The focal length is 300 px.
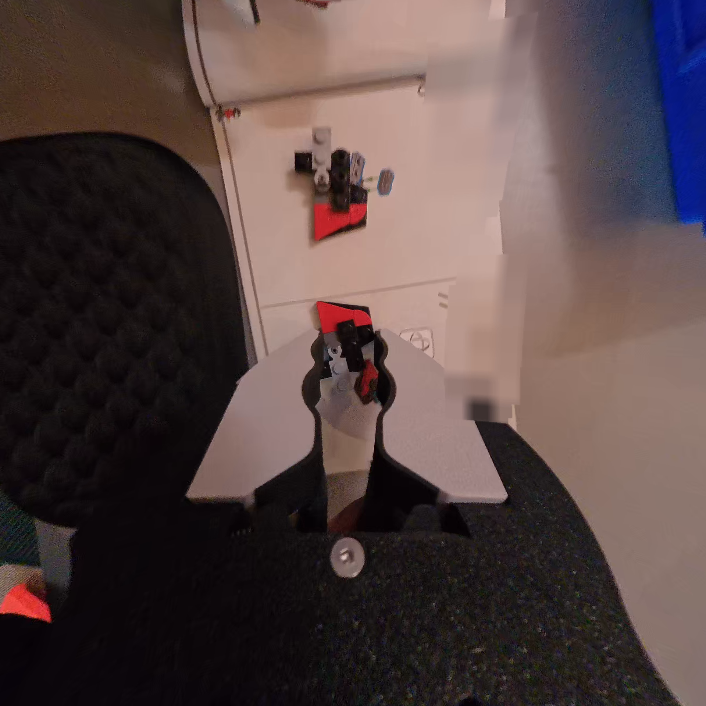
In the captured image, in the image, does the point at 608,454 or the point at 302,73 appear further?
the point at 608,454

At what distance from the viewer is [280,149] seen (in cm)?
13.7

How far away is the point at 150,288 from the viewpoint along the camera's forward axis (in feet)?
0.423

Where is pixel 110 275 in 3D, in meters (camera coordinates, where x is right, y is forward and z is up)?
(-0.105, 0.128, 0.034)

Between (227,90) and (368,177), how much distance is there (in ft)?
0.229

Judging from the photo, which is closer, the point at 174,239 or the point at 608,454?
the point at 174,239

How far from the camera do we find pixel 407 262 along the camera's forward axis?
144mm

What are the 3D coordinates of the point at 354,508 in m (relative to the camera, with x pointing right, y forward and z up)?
(0.001, 0.161, -0.085)

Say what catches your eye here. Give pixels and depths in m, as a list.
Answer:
- open instruction booklet (401,248): 0.143 m

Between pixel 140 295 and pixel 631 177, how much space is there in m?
0.231

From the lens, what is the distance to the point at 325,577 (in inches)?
1.87

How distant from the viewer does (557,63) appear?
13.3 cm

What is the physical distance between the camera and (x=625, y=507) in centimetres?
16.1

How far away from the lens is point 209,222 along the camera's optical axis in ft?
0.436

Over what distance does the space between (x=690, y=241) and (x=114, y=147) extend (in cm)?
26.5

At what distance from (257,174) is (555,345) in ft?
0.548

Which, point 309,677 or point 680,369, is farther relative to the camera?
point 680,369

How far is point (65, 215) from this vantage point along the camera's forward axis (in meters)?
0.125
